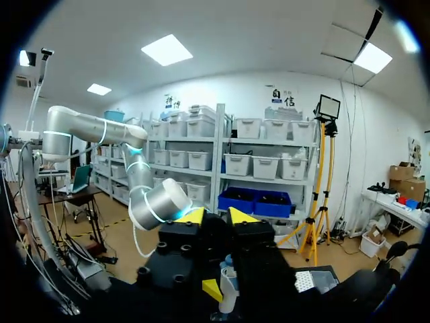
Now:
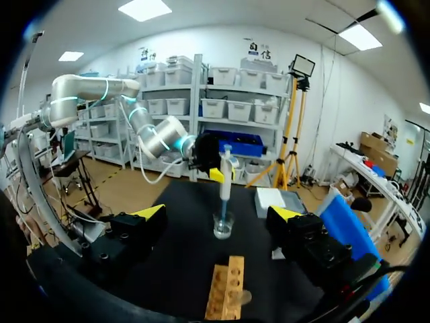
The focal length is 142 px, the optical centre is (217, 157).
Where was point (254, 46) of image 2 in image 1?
[277, 93]
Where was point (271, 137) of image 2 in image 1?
[300, 193]
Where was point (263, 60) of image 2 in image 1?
[287, 107]
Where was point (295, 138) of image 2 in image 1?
[325, 192]
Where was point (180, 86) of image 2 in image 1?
[202, 138]
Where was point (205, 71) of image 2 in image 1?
[229, 123]
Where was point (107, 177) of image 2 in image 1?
[120, 219]
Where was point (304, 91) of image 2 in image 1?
[332, 136]
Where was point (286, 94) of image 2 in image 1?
[314, 143]
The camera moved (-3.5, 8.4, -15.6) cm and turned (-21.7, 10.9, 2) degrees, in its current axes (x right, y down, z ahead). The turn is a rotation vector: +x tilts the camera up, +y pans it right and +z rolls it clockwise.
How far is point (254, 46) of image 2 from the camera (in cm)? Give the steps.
Same point in image 1: (277, 93)
Lens distortion: too large to triangulate
Depth by eye ≈ 170.4 cm
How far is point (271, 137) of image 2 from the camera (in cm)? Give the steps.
Same point in image 1: (300, 193)
Lens distortion: too large to triangulate
Depth by eye ≈ 219.2 cm
